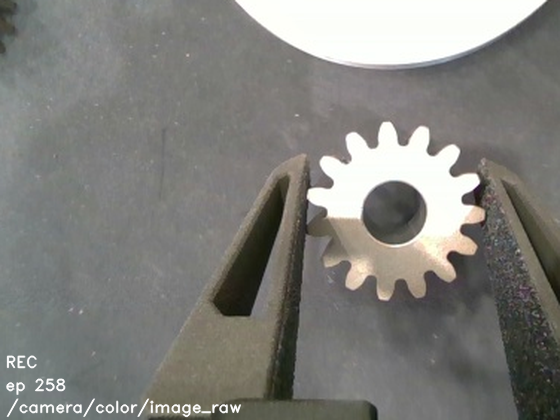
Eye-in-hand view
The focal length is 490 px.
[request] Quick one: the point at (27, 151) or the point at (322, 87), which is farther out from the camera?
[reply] The point at (27, 151)
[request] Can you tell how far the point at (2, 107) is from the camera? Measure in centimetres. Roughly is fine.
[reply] 18 cm
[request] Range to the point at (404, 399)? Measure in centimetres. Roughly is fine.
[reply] 16 cm
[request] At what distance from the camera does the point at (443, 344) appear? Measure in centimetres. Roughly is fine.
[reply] 16 cm
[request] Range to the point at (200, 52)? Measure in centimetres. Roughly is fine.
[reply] 17 cm
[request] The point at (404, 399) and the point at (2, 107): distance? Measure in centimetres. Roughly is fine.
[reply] 17 cm
